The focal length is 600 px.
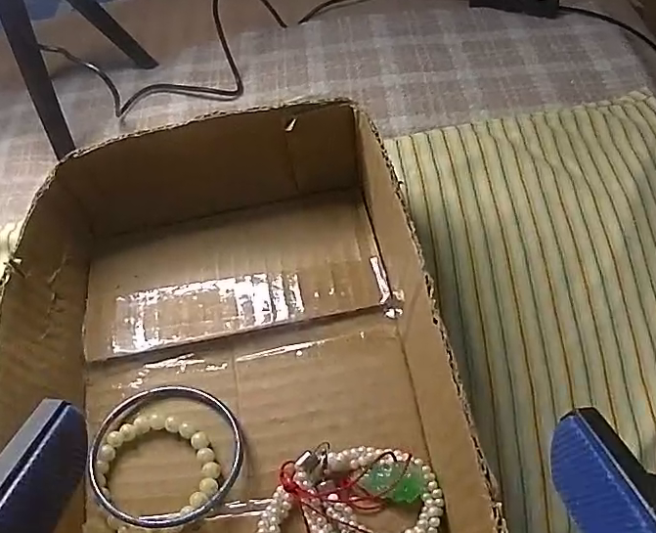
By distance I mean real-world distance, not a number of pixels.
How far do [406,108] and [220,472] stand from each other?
9.49 inches

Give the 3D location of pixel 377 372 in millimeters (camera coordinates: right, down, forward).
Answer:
(22, 47, 264)

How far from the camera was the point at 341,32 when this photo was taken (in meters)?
0.42

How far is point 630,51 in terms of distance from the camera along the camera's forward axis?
1.197 feet

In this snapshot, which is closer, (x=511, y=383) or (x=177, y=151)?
(x=511, y=383)

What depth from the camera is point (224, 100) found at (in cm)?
39.3

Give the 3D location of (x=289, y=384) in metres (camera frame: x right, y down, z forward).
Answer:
(-0.017, 0.053, 0.266)

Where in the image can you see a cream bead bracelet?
(124, 440)

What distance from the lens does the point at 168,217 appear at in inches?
12.62

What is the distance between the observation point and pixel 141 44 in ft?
1.48

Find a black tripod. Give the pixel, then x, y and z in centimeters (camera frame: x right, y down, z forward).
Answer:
(26, 44), at (-19.7, -14.3, 33.8)

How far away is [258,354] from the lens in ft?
0.91

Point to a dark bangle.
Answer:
(222, 421)

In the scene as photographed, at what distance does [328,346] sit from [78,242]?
0.484 ft

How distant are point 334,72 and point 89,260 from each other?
0.20 m

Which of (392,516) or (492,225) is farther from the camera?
(492,225)

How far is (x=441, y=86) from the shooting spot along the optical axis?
371mm

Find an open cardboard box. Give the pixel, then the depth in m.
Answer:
[309,385], 0.265 m

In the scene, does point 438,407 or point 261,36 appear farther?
point 261,36

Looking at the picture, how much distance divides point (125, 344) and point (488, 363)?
17.3 centimetres

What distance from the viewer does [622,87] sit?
1.140 ft
